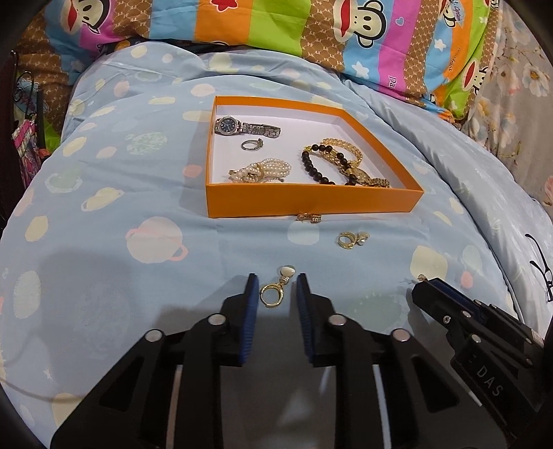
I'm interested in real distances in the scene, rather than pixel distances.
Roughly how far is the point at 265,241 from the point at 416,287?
0.382 feet

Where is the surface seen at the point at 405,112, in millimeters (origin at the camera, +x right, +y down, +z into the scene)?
(338, -293, 427)

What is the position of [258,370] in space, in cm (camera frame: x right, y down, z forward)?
(-0.9, 7.6, 9.2)

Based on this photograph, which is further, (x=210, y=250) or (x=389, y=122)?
(x=389, y=122)

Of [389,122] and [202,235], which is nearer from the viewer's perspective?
[202,235]

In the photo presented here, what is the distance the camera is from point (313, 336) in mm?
74

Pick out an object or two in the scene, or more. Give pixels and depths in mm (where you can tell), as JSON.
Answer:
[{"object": "silver watch", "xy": [246, 126], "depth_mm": 240}, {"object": "ring", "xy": [252, 144]}, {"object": "pearl", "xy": [351, 238], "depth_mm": 159}, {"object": "orange tray", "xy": [311, 204], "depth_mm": 158}, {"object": "black bead bracelet", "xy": [310, 166]}, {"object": "cream stone", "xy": [287, 270], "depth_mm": 134}]

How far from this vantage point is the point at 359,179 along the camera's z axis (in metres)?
0.211

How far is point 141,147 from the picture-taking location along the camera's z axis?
0.195 meters

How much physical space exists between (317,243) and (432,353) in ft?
0.422

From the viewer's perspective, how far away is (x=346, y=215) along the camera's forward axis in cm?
17.6

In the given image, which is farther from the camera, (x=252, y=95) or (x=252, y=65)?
(x=252, y=65)

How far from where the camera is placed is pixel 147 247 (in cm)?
12.5

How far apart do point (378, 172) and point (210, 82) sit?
13.74 inches

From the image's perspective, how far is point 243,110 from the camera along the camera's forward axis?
10.79 inches

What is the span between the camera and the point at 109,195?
0.145m

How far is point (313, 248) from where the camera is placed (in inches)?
5.85

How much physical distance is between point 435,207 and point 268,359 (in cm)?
26.5
